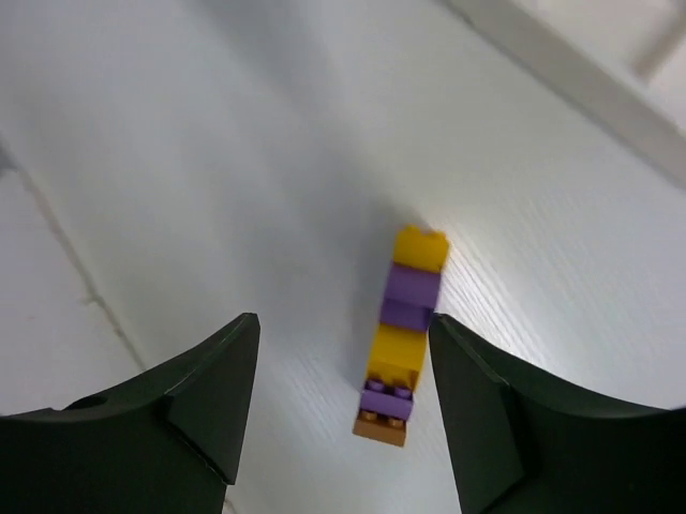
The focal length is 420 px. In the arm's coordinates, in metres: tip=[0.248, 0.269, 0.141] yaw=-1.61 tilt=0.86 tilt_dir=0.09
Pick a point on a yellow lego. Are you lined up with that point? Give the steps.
Yellow lego: at (422, 251)
Spot straight below the gripper: (376, 290)
Error right in the image: about 0.031 m
Error up in the image: about 0.027 m
Image right, in the arm's axes = (cos(yaw), sin(yaw)) = (cos(-1.61), sin(-1.61)) = (-0.039, -0.999)
Image up, in the arm's axes = (-sin(yaw), cos(yaw)) = (0.999, -0.039)
Move = error right * image right + error up * image up = 0.031 * (-0.039, -0.999) + 0.027 * (0.999, -0.039) = (0.026, -0.032) m
New position = tip + move = (0.248, 0.269) + (0.026, -0.032) = (0.274, 0.237) m
Length of the move = sqrt(0.026^2 + (-0.032)^2) = 0.041 m
Lined up (within 0.02 m)? 0.041 >= 0.02, so no
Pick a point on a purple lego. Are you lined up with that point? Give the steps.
Purple lego: at (384, 404)
Spot straight below the gripper: (376, 290)
Error right in the image: about 0.008 m
Error up in the image: about -0.062 m
Image right, in the arm's axes = (cos(yaw), sin(yaw)) = (cos(-1.61), sin(-1.61)) = (-0.039, -0.999)
Image up, in the arm's axes = (-sin(yaw), cos(yaw)) = (0.999, -0.039)
Move = error right * image right + error up * image up = 0.008 * (-0.039, -0.999) + (-0.062) * (0.999, -0.039) = (-0.062, -0.006) m
New position = tip + move = (0.248, 0.269) + (-0.062, -0.006) = (0.186, 0.263) m
Length of the move = sqrt((-0.062)^2 + (-0.006)^2) = 0.062 m
Lined up (within 0.02 m)? 0.062 >= 0.02, so no
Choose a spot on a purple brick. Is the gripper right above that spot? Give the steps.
Purple brick: at (411, 286)
Spot straight below the gripper: (376, 290)
Error right in the image: about 0.024 m
Error up in the image: about 0.007 m
Image right, in the arm's axes = (cos(yaw), sin(yaw)) = (cos(-1.61), sin(-1.61)) = (-0.039, -0.999)
Image up, in the arm's axes = (-sin(yaw), cos(yaw)) = (0.999, -0.039)
Move = error right * image right + error up * image up = 0.024 * (-0.039, -0.999) + 0.007 * (0.999, -0.039) = (0.006, -0.024) m
New position = tip + move = (0.248, 0.269) + (0.006, -0.024) = (0.254, 0.245) m
Length of the move = sqrt(0.006^2 + (-0.024)^2) = 0.025 m
Lined up (within 0.02 m)? 0.025 >= 0.02, so no
